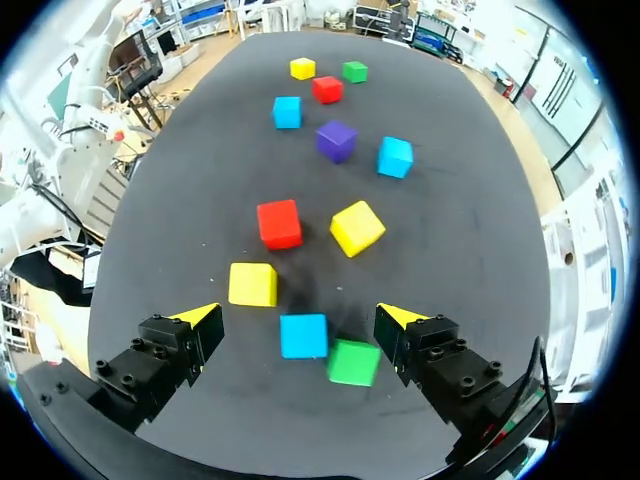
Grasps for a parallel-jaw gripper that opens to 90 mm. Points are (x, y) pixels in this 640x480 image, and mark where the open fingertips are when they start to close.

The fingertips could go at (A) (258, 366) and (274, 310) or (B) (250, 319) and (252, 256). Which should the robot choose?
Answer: B

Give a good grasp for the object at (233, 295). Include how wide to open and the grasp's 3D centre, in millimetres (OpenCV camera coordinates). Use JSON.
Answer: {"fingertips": [[227, 286], [290, 288]], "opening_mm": 53, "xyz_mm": [-39, 44, 165]}

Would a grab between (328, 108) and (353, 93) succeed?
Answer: No

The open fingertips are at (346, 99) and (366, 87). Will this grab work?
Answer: No

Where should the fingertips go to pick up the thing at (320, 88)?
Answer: [[305, 87], [344, 103]]

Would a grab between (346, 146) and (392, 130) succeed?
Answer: No

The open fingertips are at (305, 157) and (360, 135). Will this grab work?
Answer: Yes

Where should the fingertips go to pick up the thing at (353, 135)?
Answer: [[307, 159], [362, 136]]

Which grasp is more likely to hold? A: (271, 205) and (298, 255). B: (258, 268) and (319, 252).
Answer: A

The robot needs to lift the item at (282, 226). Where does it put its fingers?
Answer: [[252, 235], [311, 224]]

